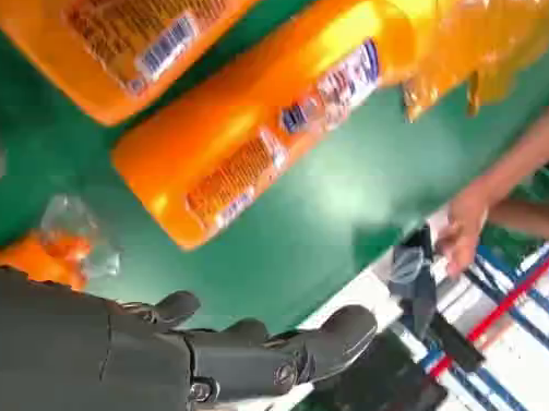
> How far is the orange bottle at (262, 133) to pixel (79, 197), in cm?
13.1 cm.
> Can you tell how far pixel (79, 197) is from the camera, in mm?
313 mm.
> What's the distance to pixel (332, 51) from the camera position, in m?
0.295 m.
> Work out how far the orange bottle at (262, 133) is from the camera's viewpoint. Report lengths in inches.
11.6 in.
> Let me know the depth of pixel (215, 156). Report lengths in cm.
28.9 cm.
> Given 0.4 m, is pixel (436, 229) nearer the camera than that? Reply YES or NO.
NO.
